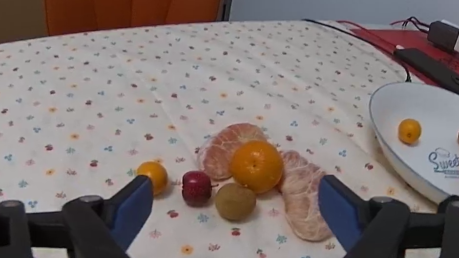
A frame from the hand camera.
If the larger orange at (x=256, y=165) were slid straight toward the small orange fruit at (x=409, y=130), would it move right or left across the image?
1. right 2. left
1. right
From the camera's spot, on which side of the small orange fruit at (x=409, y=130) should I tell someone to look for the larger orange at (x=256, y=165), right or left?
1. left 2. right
1. left
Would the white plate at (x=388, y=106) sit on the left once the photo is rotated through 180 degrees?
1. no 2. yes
2. yes
